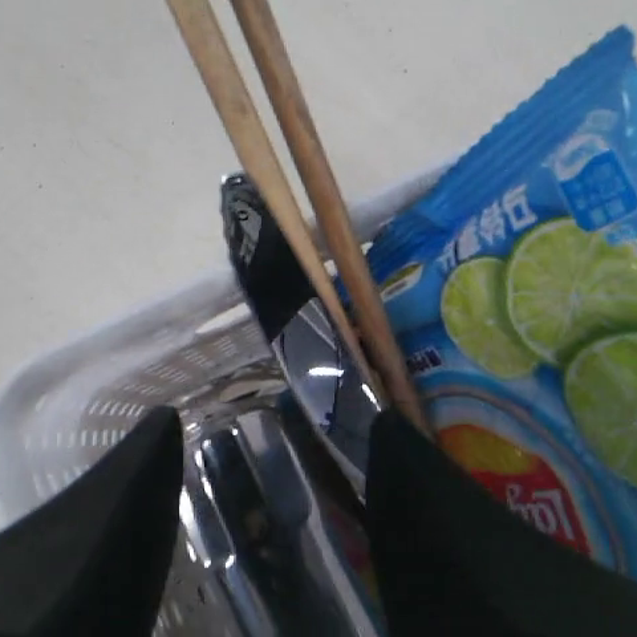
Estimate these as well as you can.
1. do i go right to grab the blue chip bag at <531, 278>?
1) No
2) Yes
2
